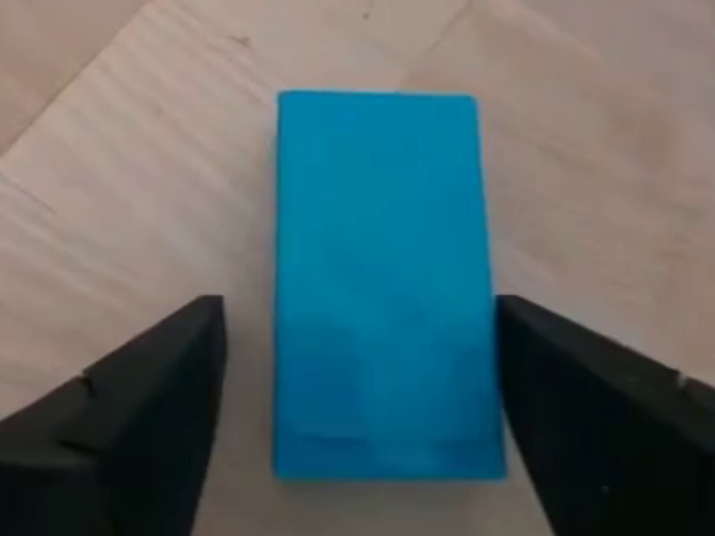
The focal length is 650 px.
Query: Estimate the blue block's real width, not how big it looks in the image. Report lengths in inches.
Result: 1.3 inches.
Query: Tell me how long the blue block is, end to end. Report lengths in inches.
Result: 2.3 inches.
Query: Compute the depth of the blue block in camera coordinates. Report lengths in inches.
Result: 3.6 inches.
